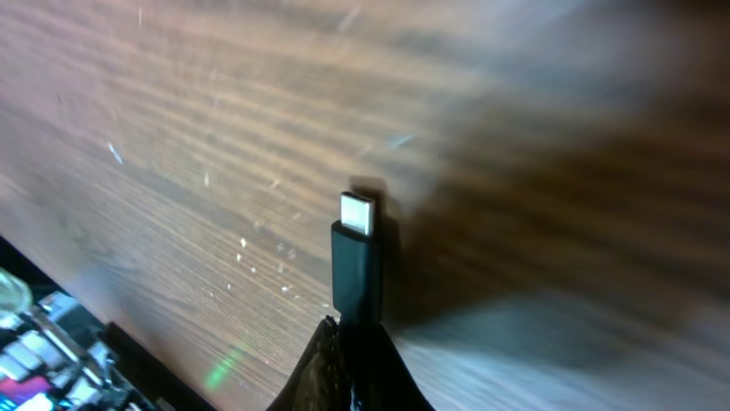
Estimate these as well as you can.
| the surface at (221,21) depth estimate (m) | 0.072 |
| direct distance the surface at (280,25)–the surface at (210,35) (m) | 0.020 |
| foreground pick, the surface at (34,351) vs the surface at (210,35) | surface at (210,35) |
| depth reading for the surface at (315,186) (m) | 0.083 |
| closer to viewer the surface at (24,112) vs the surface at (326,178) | surface at (326,178) |
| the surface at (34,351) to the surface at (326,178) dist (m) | 2.375 |
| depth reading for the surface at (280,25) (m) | 0.065 |
